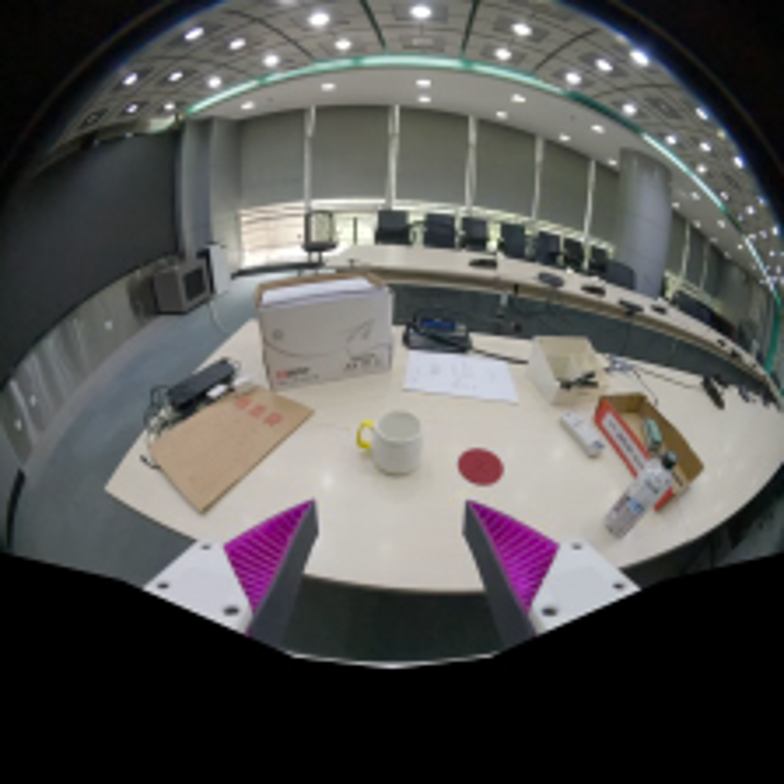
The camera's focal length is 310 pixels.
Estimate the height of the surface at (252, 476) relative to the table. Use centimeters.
approx. 0.0 cm
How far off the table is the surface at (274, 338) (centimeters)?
approx. 14.3 cm
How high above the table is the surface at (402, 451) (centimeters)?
approx. 6.3 cm
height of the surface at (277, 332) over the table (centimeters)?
approx. 15.6 cm
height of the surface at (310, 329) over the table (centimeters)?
approx. 15.2 cm
